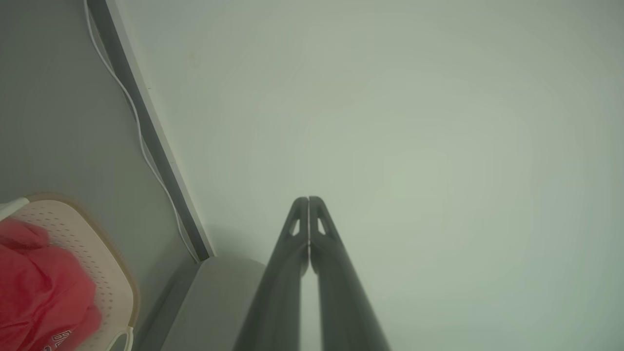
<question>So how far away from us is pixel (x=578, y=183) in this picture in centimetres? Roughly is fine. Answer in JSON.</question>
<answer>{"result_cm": 70}</answer>
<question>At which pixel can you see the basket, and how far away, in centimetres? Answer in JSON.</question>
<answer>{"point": [104, 254], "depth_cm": 39}</answer>
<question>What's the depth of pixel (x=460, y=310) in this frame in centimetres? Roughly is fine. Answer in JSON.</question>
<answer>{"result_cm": 102}</answer>
